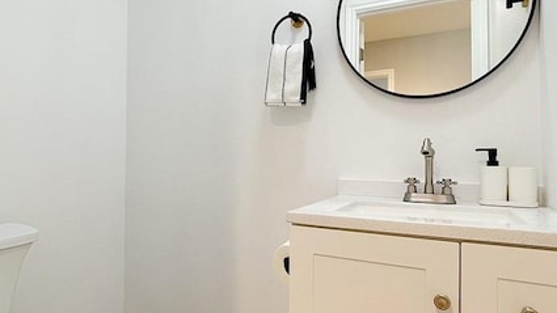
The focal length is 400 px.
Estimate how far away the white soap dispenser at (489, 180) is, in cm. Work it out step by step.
Opposite edges: (490, 147), (494, 205)
Real size ≈ 18.0 cm
Size in the image = √((494 - 490)² + (205 - 147)²) = 58 px
Distance = focal length × real size / size in the image = 400 × 18.0 / 58 = 124.1 cm
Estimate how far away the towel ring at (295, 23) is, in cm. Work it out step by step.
Opposite edges: (271, 31), (312, 31)
Real size ≈ 16.5 cm
Size in the image = 312 - 271 = 41 px
Distance = focal length × real size / size in the image = 400 × 16.5 / 41 = 161.0 cm
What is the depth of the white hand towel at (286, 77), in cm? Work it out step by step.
Opposite edges: (284, 44), (282, 106)
Real size ≈ 24.3 cm
Size in the image = √((284 - 282)² + (106 - 44)²) = 62 px
Distance = focal length × real size / size in the image = 400 × 24.3 / 62 = 156.8 cm
